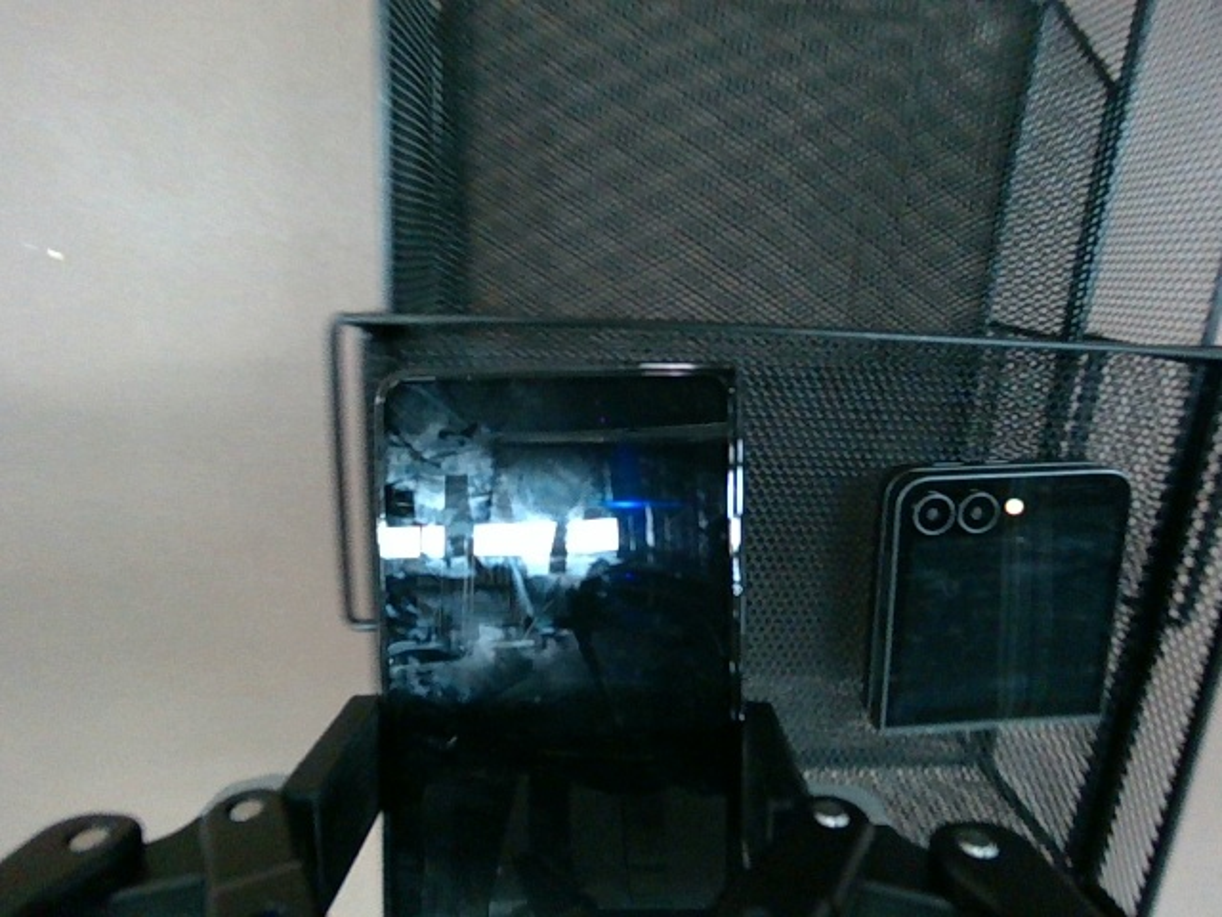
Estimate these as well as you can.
Set the gripper width for the phone seen at (999, 554): how wide is it? A rough figure will do.
71 mm.
Let me know the depth of the phone seen at (999, 554). A rough figure will do.
211 mm.
